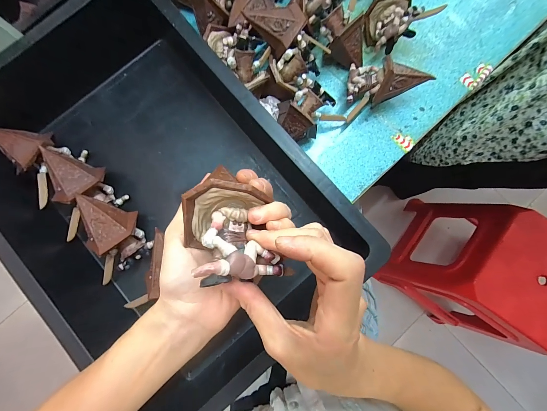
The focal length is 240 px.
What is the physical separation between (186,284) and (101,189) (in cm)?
24.7

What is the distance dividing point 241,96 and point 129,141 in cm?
19.4

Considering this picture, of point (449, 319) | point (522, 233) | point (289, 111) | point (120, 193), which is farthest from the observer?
point (449, 319)

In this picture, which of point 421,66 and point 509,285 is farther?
point 509,285

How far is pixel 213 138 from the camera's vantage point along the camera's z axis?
1.145ft

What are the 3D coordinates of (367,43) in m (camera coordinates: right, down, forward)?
(0.142, -0.245, 0.363)

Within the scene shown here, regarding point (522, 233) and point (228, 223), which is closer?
point (228, 223)

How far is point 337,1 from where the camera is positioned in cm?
30.8

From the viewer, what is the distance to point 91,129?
34.6 centimetres

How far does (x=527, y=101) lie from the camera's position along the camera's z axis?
291 millimetres

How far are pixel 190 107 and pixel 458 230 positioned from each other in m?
1.088

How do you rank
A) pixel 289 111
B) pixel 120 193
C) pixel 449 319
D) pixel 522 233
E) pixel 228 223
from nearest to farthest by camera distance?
pixel 228 223 → pixel 289 111 → pixel 120 193 → pixel 522 233 → pixel 449 319

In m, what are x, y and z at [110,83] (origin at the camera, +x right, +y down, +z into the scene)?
(-0.243, -0.181, 0.357)

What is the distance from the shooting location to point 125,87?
1.173 feet

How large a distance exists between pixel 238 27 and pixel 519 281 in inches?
33.59

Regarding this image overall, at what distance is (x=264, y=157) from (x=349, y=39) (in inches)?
7.54

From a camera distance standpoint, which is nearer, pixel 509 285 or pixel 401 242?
pixel 509 285

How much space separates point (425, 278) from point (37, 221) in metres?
0.946

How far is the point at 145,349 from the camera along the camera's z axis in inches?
6.78

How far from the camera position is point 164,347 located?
17.2cm

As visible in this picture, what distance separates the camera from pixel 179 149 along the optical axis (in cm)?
34.6

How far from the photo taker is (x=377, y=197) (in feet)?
3.386

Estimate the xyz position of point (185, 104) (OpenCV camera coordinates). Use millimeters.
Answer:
(-131, -149, 355)
